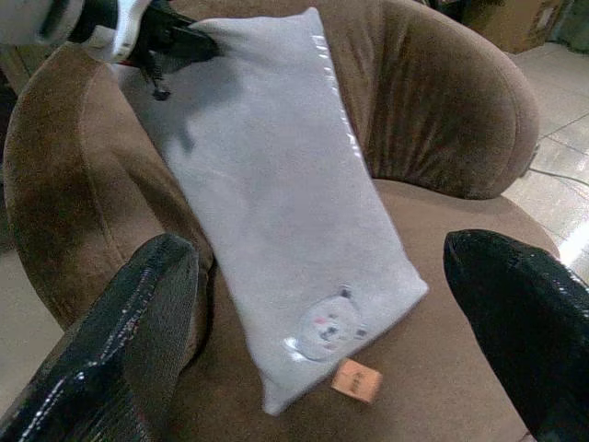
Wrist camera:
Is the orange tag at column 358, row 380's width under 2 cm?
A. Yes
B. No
B
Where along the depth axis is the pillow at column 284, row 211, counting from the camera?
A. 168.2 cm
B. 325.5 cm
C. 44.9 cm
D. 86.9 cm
C
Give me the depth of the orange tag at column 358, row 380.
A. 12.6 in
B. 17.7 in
B
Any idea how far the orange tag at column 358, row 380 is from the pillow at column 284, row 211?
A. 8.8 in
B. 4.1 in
A
